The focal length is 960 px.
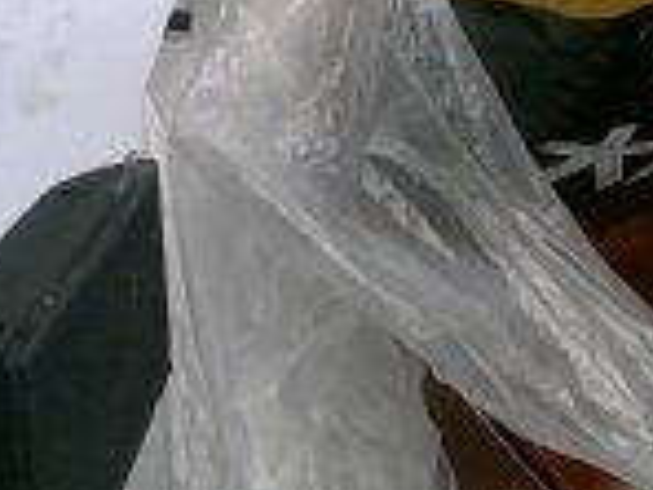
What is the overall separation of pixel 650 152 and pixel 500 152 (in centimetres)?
5.2

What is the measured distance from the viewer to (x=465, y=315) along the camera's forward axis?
4.82 inches

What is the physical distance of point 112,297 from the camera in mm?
86

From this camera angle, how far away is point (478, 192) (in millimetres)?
121

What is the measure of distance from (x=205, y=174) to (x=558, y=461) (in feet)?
0.254

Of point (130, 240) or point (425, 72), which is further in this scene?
point (425, 72)

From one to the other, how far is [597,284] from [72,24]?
0.814 ft

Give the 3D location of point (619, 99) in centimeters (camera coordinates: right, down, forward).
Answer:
(4.2, -2.1, 13.4)

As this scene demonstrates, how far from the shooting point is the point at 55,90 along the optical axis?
11.70 inches

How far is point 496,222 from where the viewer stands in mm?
121

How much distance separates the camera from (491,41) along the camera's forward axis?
0.394 feet

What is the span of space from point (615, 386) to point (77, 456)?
0.212 ft

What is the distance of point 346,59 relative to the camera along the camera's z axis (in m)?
0.134

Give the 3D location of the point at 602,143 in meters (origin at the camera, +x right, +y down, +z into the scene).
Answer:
(0.043, -0.016, 0.148)

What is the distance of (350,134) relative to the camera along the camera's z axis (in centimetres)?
13.2

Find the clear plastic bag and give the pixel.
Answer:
[319, 302]

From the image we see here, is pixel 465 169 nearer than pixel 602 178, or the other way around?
pixel 465 169

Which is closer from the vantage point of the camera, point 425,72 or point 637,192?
point 425,72
